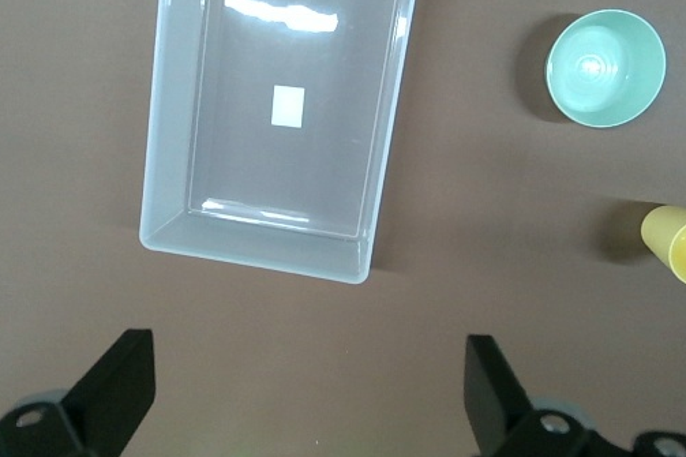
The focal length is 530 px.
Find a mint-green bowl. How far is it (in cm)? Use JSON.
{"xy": [607, 59], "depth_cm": 58.2}
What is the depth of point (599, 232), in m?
0.62
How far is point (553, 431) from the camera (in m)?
0.10
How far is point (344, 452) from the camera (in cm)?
69.0
